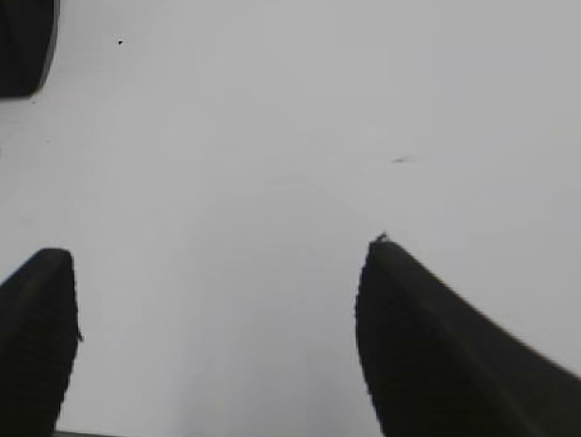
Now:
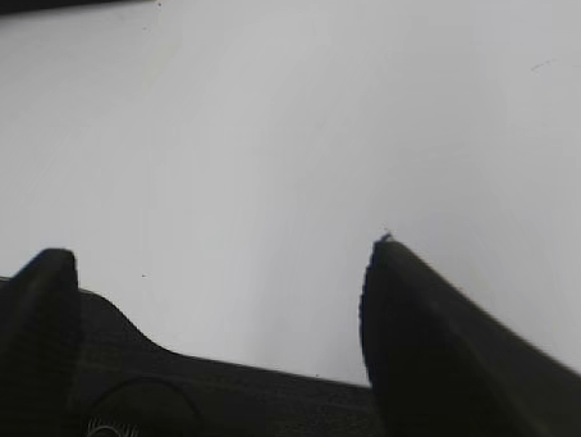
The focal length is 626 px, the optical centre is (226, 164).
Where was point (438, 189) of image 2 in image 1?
[285, 258]
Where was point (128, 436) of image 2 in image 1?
out of view
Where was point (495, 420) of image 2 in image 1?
on the gripper
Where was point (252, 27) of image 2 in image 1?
[122, 122]
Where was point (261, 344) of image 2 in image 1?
[125, 410]
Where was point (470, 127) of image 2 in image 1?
[309, 206]
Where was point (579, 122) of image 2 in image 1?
[393, 202]
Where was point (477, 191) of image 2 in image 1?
[317, 260]
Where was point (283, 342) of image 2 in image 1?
[146, 407]
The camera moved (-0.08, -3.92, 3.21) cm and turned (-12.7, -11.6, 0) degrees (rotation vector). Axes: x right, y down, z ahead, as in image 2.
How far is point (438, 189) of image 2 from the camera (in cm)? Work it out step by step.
Match in image 1: (285, 258)
Lens distortion: small
With the camera's turn undone = (285, 258) rotated by (12.7, 11.6, 0) degrees = (417, 119)
Disparity in y = 119 − 189 = -70 px
Pixels from centre = 119 − 164 = -45 px
Depth = (focal length × move down − pixels from centre × move ahead) ÷ disparity = (626 × (-3.92) − (-45) × 3.21) ÷ (-70) = (-2453.92 − (-144.45)) ÷ (-70) = -2309.47 ÷ (-70) = 33.0 cm
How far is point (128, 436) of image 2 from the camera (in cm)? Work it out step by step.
Match in image 1: out of view, so can't triangulate
Depth by eye ≈ 87.8 cm
